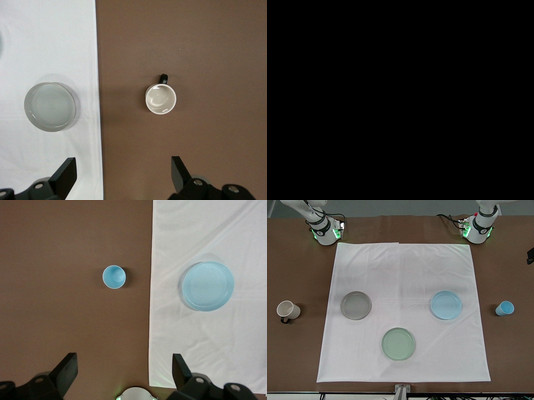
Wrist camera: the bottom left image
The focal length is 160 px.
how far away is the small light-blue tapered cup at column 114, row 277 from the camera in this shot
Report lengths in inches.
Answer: 23.8 inches
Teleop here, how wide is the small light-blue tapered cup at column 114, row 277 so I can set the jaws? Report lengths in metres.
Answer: 0.087 metres
